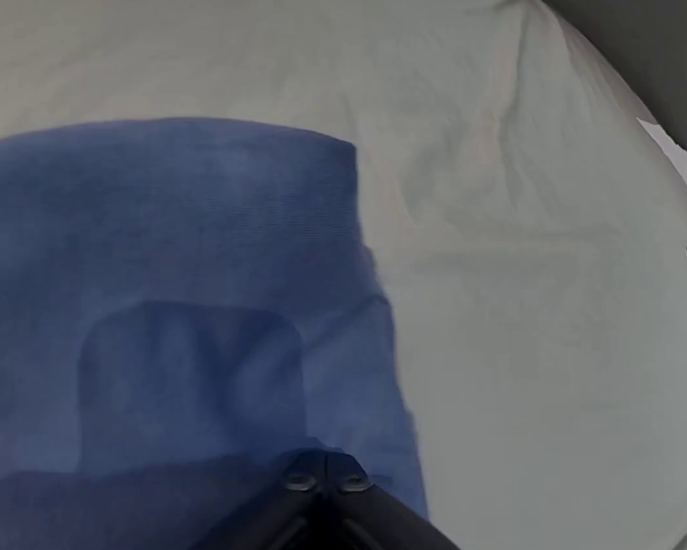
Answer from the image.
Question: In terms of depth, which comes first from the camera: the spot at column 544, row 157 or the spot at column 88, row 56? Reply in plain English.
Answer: Looking at the spot at column 544, row 157 and the spot at column 88, row 56, what sits nearer the lens is the spot at column 88, row 56.

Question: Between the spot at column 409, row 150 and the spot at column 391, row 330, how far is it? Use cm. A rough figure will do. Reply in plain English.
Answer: The distance of the spot at column 391, row 330 from the spot at column 409, row 150 is about 11 cm.

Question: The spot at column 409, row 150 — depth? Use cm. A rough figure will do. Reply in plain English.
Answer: The picture puts the spot at column 409, row 150 at a depth of 21 cm.

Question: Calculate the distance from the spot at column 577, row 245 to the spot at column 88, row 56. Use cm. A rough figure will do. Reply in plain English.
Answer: Between the spot at column 577, row 245 and the spot at column 88, row 56, the distance is 35 cm.

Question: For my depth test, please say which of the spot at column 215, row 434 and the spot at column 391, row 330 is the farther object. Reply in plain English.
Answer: Of the spot at column 215, row 434 and the spot at column 391, row 330, the camera is farther from the spot at column 391, row 330.

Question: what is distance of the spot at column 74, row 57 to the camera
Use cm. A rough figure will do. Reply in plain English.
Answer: The spot at column 74, row 57 is at a depth of 17 cm.

